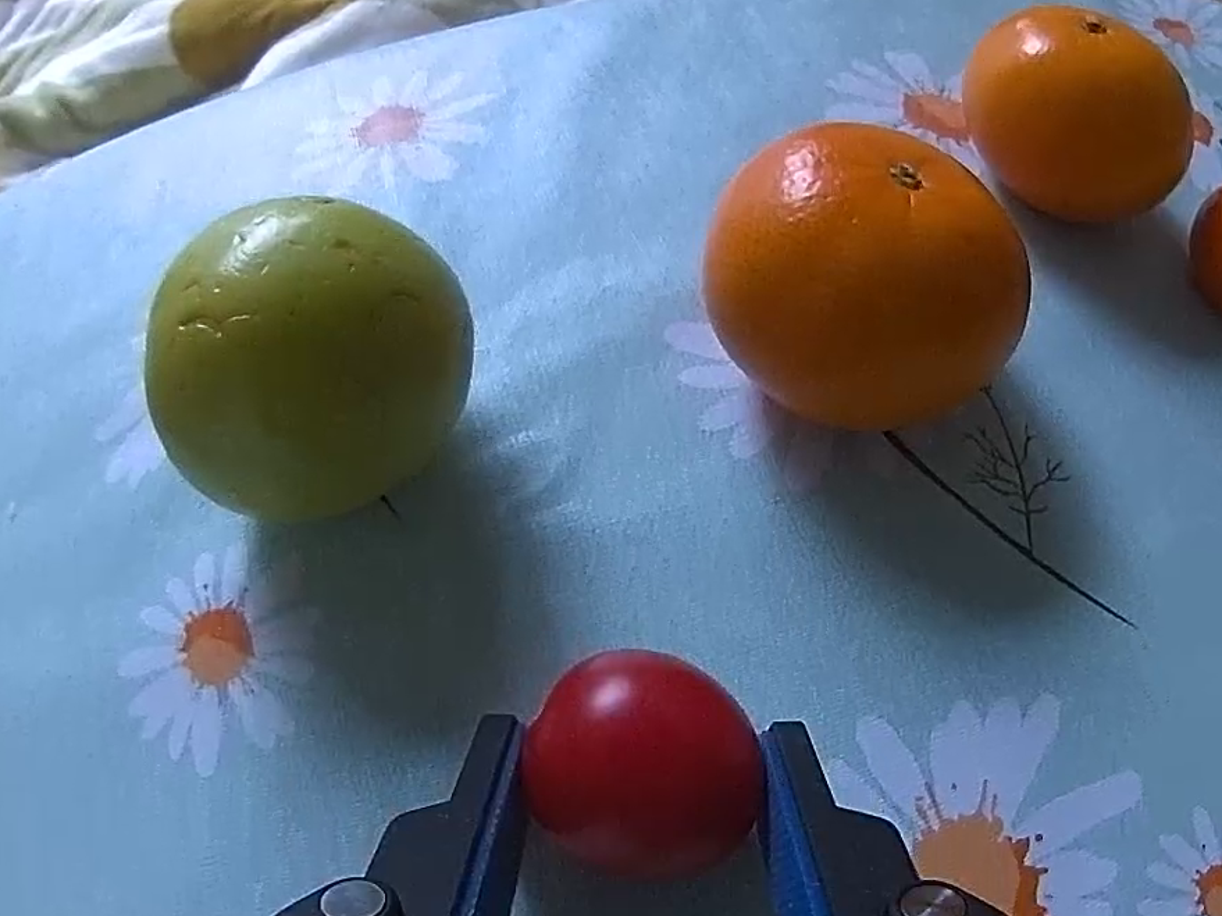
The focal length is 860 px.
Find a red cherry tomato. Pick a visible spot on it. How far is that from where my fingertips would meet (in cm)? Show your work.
Where the fingertips would meet: at (642, 748), depth ≈ 13.1 cm
Red cherry tomato: at (638, 763), depth ≈ 10.4 cm
Forward = object depth − fingertip depth = 10.4 − 13.1 = -2.7 cm
Right of the fingertips ≈ 0.0 cm
Down from the fingertips ≈ -0.5 cm
Distance = √(forward² + right² + down²) = √((-2.7)² + 0.0² + (-0.5)²) = 2.7 cm
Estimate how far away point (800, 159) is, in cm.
13.1
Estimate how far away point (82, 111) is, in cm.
48.2
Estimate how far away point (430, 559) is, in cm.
14.6
